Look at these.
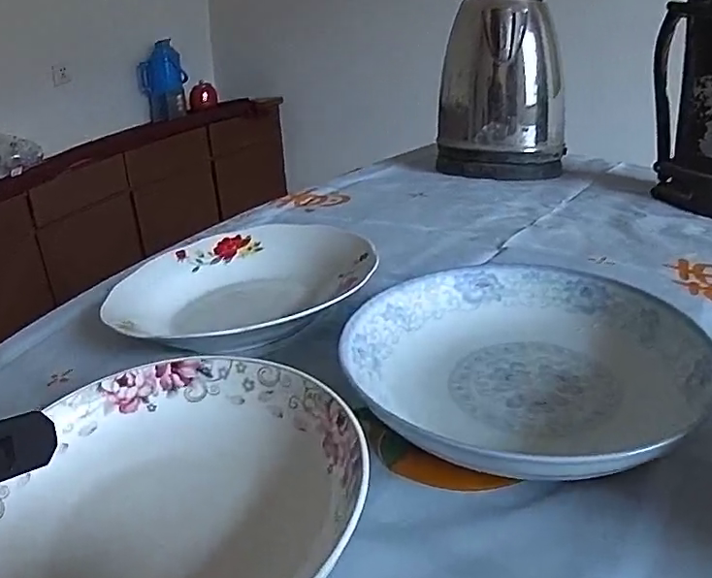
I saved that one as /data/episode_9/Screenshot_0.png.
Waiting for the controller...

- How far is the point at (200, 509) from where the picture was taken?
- The camera is 21.6 cm from the point at (200, 509).
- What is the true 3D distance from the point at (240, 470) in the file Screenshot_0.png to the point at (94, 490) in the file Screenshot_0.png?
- Roughly 6.9 cm.
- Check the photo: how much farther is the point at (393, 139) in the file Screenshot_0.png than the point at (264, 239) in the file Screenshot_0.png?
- The point at (393, 139) in the file Screenshot_0.png is farther by 187.7 cm.
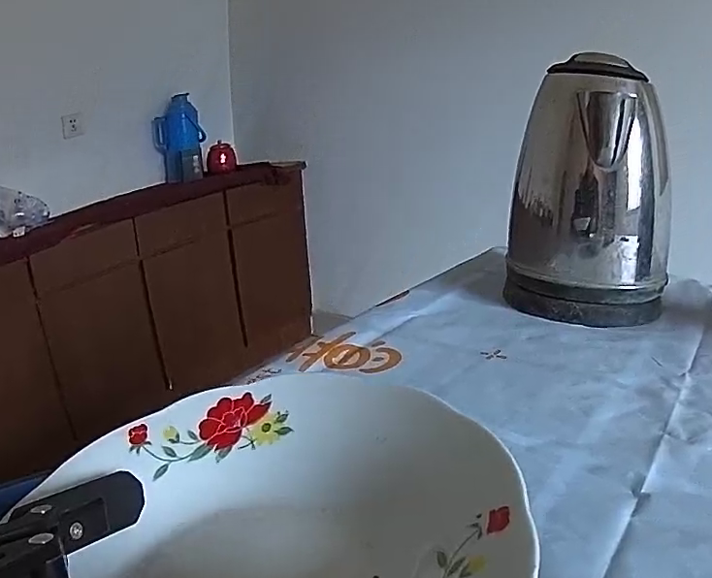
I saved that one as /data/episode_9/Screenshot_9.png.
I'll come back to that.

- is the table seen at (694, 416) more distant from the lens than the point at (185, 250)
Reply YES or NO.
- NO.
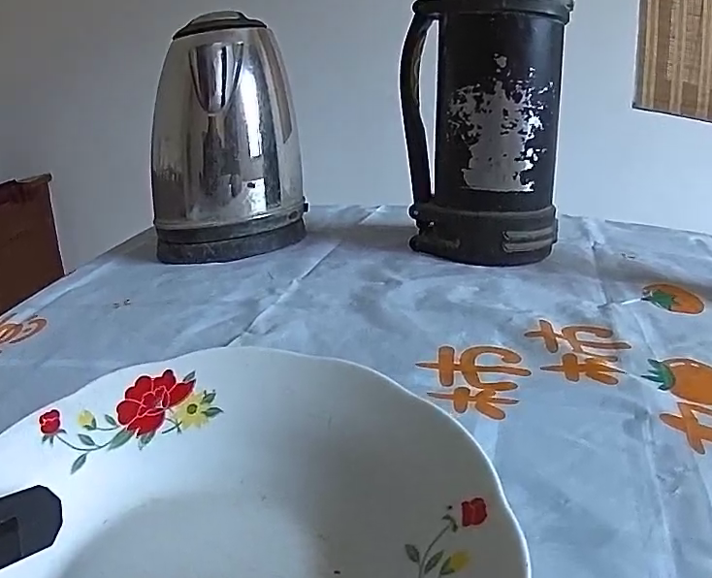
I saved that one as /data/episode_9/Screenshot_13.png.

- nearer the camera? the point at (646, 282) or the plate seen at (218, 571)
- The plate seen at (218, 571) is closer to the camera.
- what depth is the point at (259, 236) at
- 57.6 cm.
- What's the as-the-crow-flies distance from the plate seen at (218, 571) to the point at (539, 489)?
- Just about 13.7 cm.
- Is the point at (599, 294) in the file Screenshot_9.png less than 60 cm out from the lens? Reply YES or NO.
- YES.
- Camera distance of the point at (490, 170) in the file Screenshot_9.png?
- I'd estimate 196.3 cm.
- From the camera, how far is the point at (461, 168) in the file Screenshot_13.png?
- Roughly 49.7 cm from the viewpoint.
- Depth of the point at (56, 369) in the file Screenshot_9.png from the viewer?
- Its depth is about 172.3 cm.
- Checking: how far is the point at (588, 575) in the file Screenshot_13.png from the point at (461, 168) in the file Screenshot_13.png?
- That's roughly 37.7 cm.
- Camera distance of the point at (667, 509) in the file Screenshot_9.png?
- Somewhere near 25.4 cm.
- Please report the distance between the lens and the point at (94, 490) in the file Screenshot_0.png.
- I'd estimate 23.3 cm.
